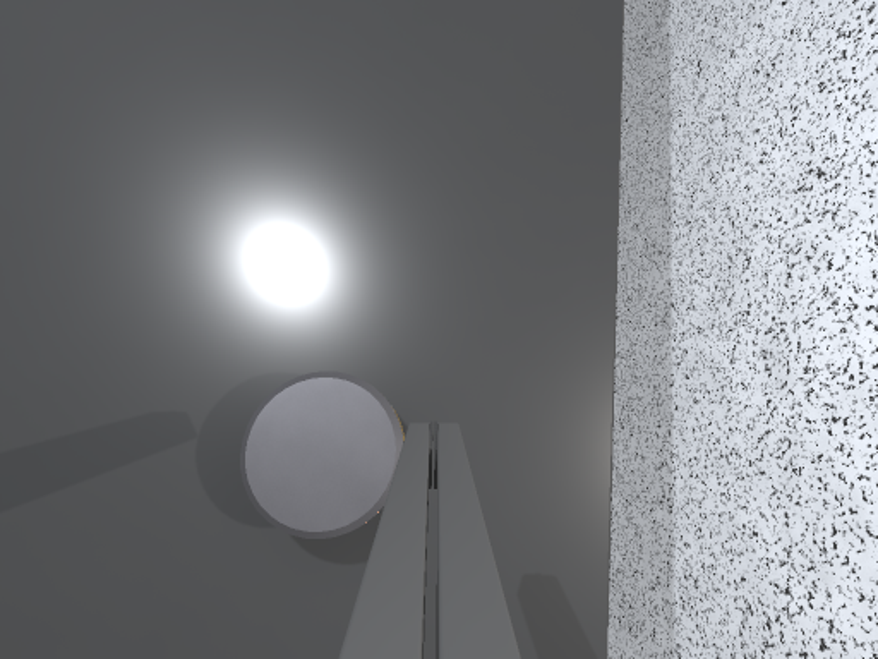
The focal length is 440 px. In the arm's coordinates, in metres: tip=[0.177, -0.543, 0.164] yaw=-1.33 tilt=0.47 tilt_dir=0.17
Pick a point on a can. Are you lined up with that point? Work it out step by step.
Can: at (321, 455)
Where the gripper would land: (426, 440)
Offset right in the picture ~ -0.055 m
Offset up in the picture ~ -0.008 m
Picture right, in the arm's axes = (cos(yaw), sin(yaw)) = (cos(-1.33), sin(-1.33)) = (0.238, -0.971)
Picture up, in the arm's axes = (-sin(yaw), cos(yaw)) = (0.971, 0.238)
Move = offset right * picture right + offset up * picture up = -0.055 * (0.238, -0.971) + (-0.008) * (0.971, 0.238) = (-0.021, 0.052) m
Target = tip + move = (0.177, -0.543) + (-0.021, 0.052) = (0.156, -0.491) m
Distance to move = sqrt((-0.021)**2 + 0.052**2) = 0.056 m
Lined up (within 0.02 m)? 0.056 >= 0.02, so no
